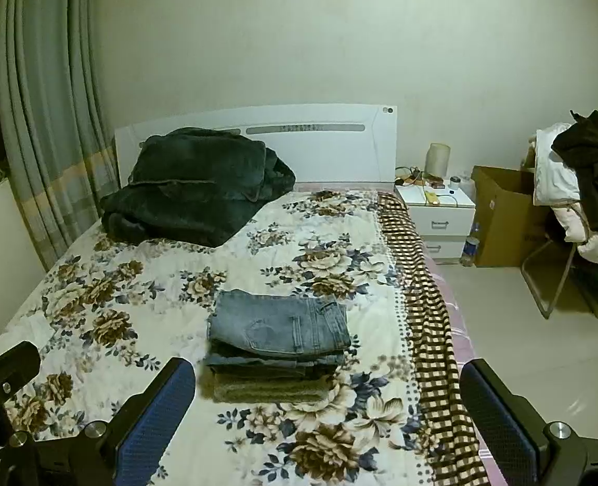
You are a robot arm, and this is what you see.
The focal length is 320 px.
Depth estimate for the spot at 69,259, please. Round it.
It's 1.3 m away.

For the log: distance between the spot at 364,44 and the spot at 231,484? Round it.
~2.0 m

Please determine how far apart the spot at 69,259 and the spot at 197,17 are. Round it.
Straight line: 1.5 m.

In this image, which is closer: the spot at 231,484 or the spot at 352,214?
The spot at 231,484 is in front.

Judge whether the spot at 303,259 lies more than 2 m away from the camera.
no

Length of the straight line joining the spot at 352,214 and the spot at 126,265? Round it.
Around 1.1 m.

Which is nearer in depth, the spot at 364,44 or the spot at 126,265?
The spot at 126,265 is nearer.

